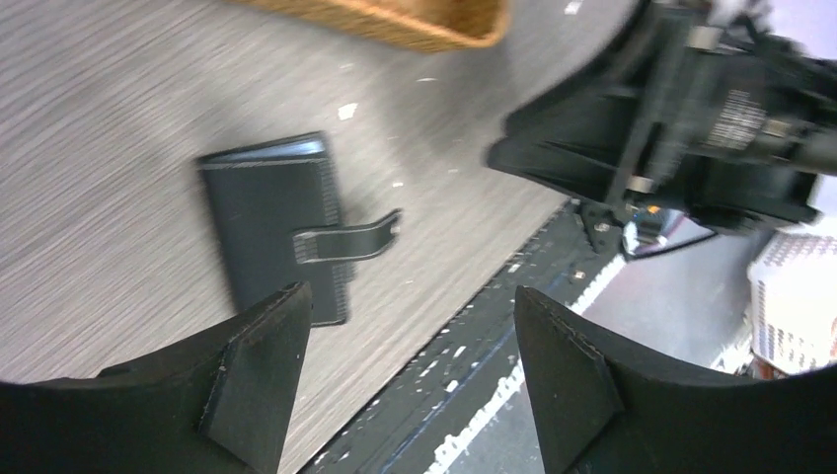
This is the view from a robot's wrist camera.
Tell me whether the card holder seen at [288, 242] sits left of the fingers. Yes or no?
Yes
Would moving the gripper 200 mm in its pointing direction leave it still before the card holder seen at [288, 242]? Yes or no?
No
